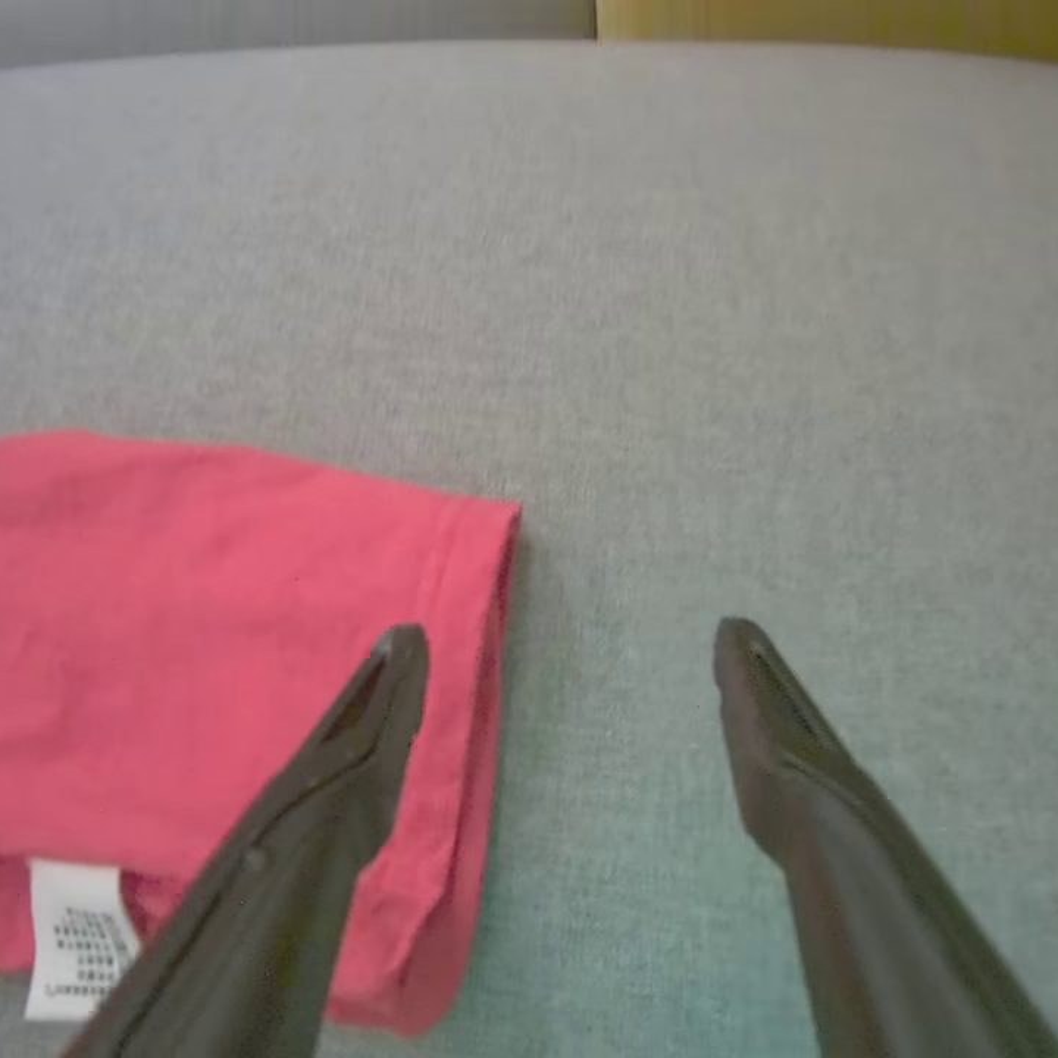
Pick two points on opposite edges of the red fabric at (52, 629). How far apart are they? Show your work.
Physical size ≈ 12.4 cm
Opposite edges: (8, 970), (78, 436)
Size in pixels = √((78 − 8)² + (970 − 436)²) = 539 px
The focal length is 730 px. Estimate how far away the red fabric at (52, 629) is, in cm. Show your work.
Depth = focal length × physical size ÷ size in pixels = 730 × 12.4 ÷ 539 = 16.8 cm
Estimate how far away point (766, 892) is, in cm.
15.3
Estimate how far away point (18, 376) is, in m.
0.21
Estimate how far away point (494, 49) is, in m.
0.31
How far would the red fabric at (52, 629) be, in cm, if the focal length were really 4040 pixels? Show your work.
Depth = focal length × physical size ÷ size in pixels = 4040 × 12.4 ÷ 539 = 92.9 cm
